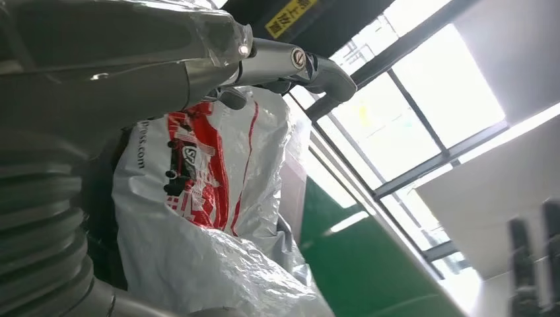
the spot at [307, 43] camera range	14.7 inches
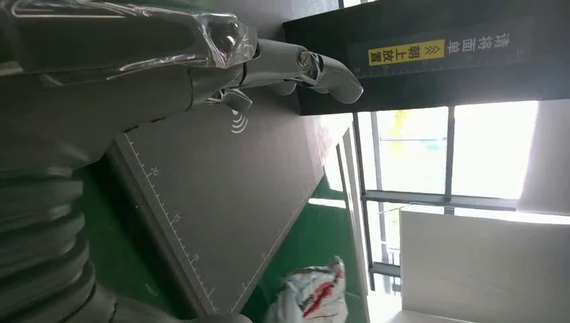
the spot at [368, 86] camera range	15.9 inches
